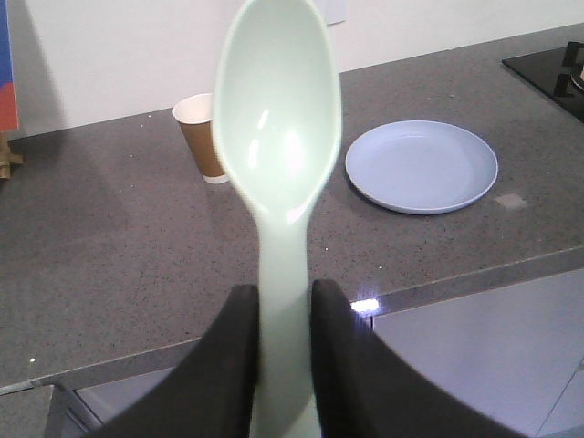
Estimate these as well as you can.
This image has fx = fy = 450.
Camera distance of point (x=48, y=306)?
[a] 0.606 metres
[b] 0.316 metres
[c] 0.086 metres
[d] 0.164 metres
a
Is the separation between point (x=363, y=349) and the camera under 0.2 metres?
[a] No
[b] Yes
b
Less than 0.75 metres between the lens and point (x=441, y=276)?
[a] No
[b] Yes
b
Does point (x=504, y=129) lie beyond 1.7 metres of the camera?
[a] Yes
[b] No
b
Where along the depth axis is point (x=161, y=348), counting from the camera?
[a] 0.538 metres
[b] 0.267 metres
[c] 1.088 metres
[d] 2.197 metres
a
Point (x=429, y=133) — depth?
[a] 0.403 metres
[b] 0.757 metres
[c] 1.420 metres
b
